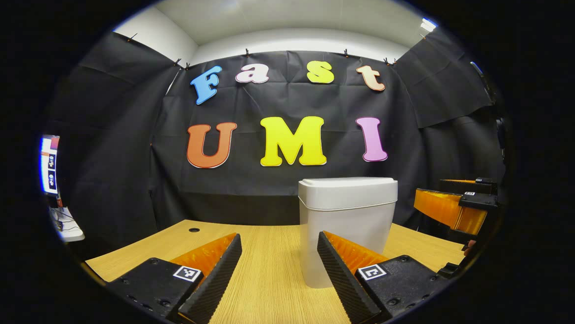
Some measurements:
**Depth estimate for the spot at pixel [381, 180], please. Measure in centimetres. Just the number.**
23.0

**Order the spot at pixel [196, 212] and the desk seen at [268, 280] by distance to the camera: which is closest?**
desk seen at [268, 280]

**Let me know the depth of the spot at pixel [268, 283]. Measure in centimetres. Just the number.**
26.4

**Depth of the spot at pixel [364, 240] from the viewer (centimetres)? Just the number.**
22.1

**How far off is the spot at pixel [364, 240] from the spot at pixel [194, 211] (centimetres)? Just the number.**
81.0

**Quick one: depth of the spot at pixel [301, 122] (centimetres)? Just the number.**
80.0

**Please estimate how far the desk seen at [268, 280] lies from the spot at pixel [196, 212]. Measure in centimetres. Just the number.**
61.3

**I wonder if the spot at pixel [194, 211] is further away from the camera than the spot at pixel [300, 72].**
no

